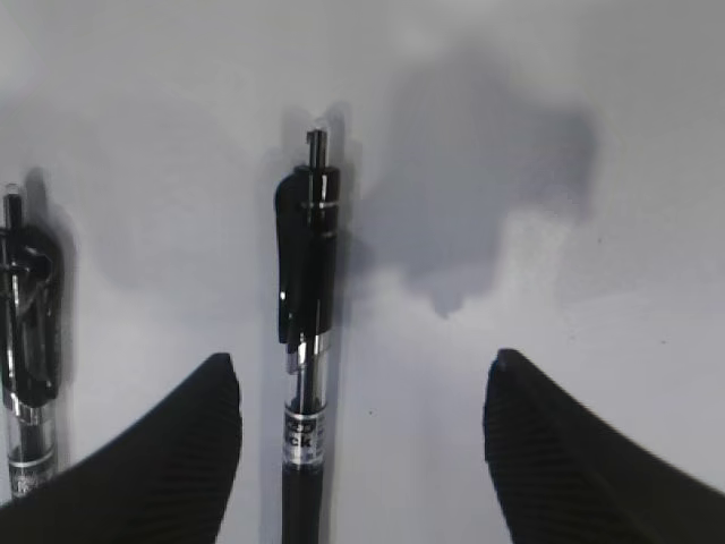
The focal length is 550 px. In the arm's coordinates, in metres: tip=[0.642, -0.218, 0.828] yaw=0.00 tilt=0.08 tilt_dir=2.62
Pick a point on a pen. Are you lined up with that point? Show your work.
Pen: pixel (306, 198)
Spot straight below the gripper: (365, 296)
Offset right in the image ~ -0.014 m
Offset up in the image ~ 0.030 m
Image right, in the arm's axes = (cos(yaw), sin(yaw)) = (cos(0.00), sin(0.00)) = (1.000, 0.000)
Image up, in the arm's axes = (-sin(yaw), cos(yaw)) = (0.000, 1.000)
Move = offset right * image right + offset up * image up = -0.014 * (1.000, 0.000) + 0.030 * (0.000, 1.000) = (-0.014, 0.030) m
New position = tip + move = (0.642, -0.218) + (-0.014, 0.030) = (0.628, -0.188) m
Distance to move = sqrt((-0.014)**2 + 0.030**2) = 0.033 m
Lined up (within 0.02 m)? 0.033 >= 0.02, so no
